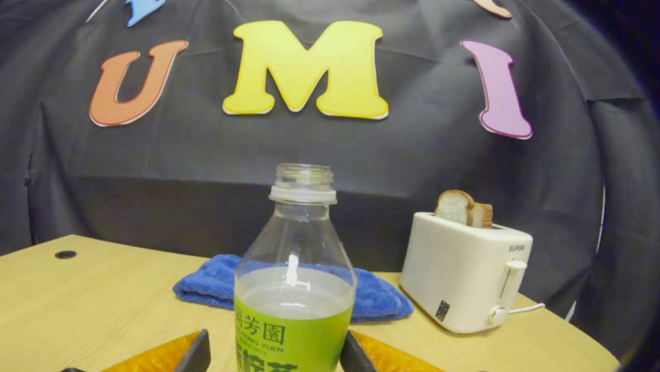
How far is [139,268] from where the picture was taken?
0.381m

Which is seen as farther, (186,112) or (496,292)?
(186,112)

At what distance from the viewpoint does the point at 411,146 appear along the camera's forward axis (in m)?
0.526

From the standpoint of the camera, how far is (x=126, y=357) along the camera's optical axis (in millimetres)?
146

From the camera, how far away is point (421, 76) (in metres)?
0.540

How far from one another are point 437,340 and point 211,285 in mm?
317

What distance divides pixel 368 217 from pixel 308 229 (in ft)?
1.362

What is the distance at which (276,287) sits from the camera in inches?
4.04

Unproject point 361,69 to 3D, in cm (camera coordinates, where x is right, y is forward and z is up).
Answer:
(8.2, 54.8, 30.3)

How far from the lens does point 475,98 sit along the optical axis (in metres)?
0.520

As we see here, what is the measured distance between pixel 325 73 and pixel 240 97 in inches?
7.92

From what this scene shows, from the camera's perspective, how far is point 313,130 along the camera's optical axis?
0.536 metres

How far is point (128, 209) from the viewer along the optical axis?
51.4cm

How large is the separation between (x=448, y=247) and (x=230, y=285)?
0.306 meters

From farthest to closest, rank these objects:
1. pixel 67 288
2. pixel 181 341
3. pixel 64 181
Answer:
pixel 64 181 → pixel 67 288 → pixel 181 341

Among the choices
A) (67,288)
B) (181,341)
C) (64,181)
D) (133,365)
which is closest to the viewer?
(133,365)

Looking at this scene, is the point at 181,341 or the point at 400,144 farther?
the point at 400,144

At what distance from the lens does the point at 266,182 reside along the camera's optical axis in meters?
0.524

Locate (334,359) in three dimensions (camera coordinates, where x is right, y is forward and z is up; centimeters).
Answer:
(0.7, 11.0, -10.1)

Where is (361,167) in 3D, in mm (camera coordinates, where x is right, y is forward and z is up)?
(65, 526, 42)

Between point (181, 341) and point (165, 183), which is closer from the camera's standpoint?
point (181, 341)

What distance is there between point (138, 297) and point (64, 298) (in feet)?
0.448

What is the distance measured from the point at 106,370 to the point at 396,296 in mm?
353
